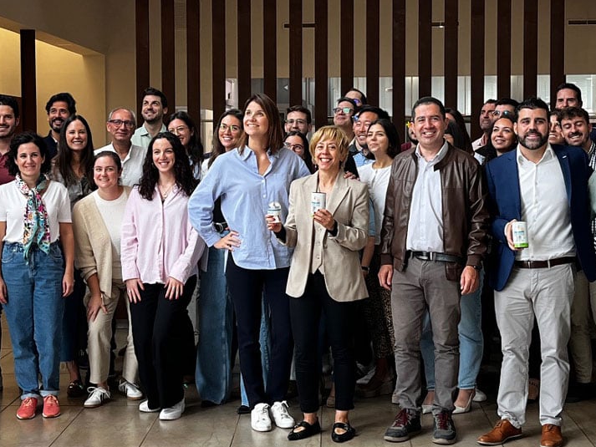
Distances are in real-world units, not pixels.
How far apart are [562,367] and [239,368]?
2079 millimetres

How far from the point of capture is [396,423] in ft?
15.7

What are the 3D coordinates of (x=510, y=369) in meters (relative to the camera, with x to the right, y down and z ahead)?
(1.06, 0.73, 4.68)

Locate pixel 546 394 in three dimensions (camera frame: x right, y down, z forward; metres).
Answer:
(1.23, 0.85, 4.66)

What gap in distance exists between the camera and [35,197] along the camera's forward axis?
503 centimetres

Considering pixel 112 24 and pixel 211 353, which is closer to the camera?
pixel 211 353

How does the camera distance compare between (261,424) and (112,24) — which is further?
(112,24)

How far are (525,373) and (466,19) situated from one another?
608 inches

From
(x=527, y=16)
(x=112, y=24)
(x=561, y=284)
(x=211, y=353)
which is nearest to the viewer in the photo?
(x=561, y=284)

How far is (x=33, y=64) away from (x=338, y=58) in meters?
5.75

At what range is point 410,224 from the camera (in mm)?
4706

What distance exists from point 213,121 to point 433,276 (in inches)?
225

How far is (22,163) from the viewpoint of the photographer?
5003 millimetres

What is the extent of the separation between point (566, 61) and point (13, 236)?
15.7 m

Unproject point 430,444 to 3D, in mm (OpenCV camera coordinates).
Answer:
(654, 1094, 4649)

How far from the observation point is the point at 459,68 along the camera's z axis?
65.8 feet

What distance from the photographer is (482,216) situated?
15.0 ft

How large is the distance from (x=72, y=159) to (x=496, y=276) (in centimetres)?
254

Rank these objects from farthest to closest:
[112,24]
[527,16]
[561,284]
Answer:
[112,24]
[527,16]
[561,284]

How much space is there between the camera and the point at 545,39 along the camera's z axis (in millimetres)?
19374

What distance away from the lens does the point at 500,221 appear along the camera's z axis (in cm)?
463

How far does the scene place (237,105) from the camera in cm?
905

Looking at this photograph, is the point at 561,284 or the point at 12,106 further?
the point at 12,106
